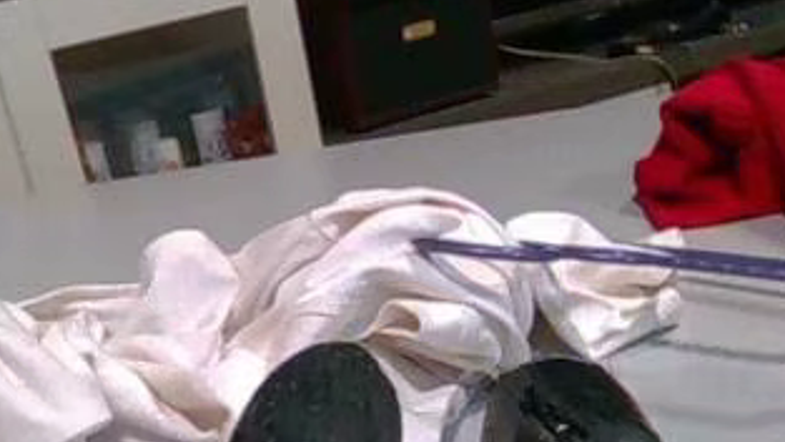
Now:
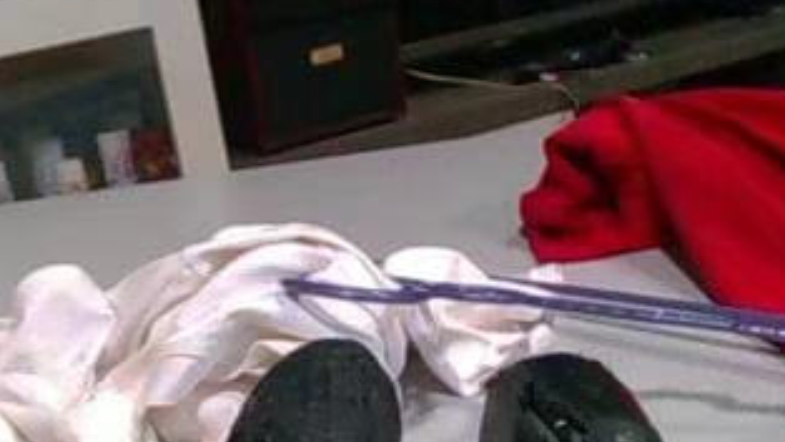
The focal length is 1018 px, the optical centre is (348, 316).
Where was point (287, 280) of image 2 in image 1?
[417, 239]
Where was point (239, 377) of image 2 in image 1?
[370, 336]
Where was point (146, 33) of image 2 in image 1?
[241, 12]
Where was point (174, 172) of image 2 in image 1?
[268, 149]
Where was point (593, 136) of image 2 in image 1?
[710, 100]
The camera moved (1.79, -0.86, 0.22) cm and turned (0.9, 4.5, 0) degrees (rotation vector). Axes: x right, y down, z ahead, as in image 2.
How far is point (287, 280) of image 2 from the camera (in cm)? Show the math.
In image 1: (417, 239)
Lens distortion: small
Corrected for the turn = (417, 239) rotated by (-0.9, -4.5, 0) degrees = (337, 255)
Disparity in x = 337 - 287 = 50 px
Pixels from centre = 337 - 348 = -11 px
Depth = (focal length · move right - pixels from centre · move ahead) / disparity = (1018 · 1.79 - (-11) · 0.22) / 50 = (1822.22 - (-2.42)) / 50 = 1824.64 / 50 = 36.5 cm
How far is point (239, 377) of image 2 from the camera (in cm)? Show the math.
In image 1: (370, 336)
Lens distortion: small
Corrected for the turn = (370, 336) rotated by (-0.9, -4.5, 0) degrees = (290, 352)
Disparity in x = 290 - 239 = 51 px
Pixels from centre = 290 - 348 = -58 px
Depth = (focal length · move right - pixels from centre · move ahead) / disparity = (1018 · 1.79 - (-58) · 0.22) / 51 = (1822.22 - (-12.76)) / 51 = 1834.98 / 51 = 36.0 cm
